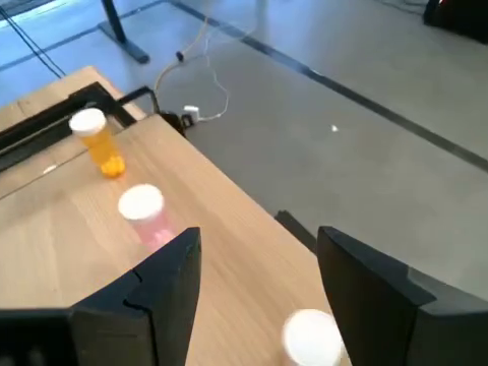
**Question:** If this photo were flipped upside down, would the cap at column 141, row 198 appear below the orange bottle at column 87, row 123?
(A) no
(B) yes
**Answer:** A

**Question:** With y growing downward, would a filter keeping objects whose y is greater than the y of the orange bottle at column 87, row 123 keep the cap at column 141, row 198?
(A) no
(B) yes
**Answer:** B

**Question:** In a selfie-style mirrored version of this photo, is the cap at column 141, row 198 on the left side?
(A) yes
(B) no
**Answer:** B

